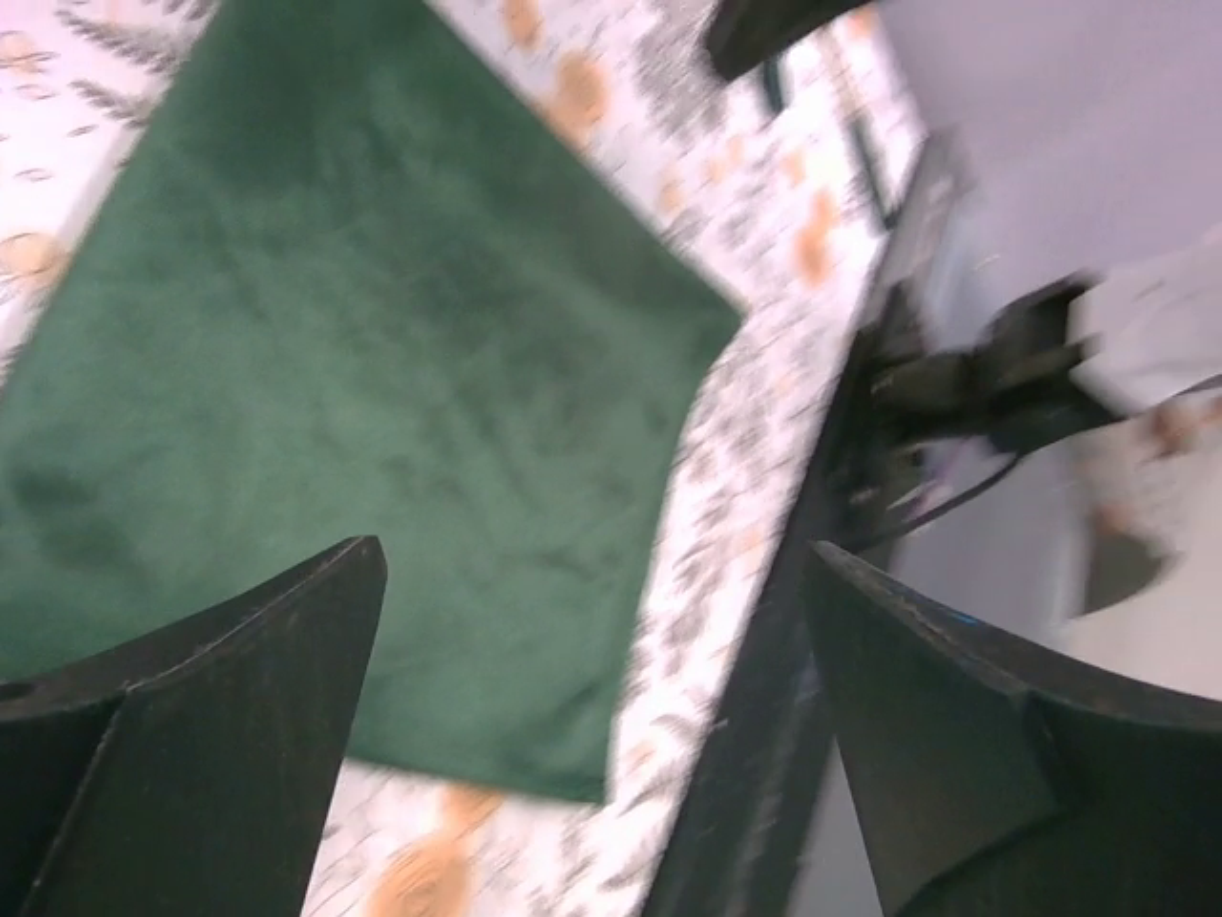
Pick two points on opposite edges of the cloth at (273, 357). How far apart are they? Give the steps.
Real span ≈ 24.2 cm
Edge pixels: (56, 295), (667, 470)
Span in pixels = √((667 − 56)² + (470 − 295)²) = 636 px
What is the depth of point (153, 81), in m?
0.207
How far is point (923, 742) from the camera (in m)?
0.094
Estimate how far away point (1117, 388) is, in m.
0.401
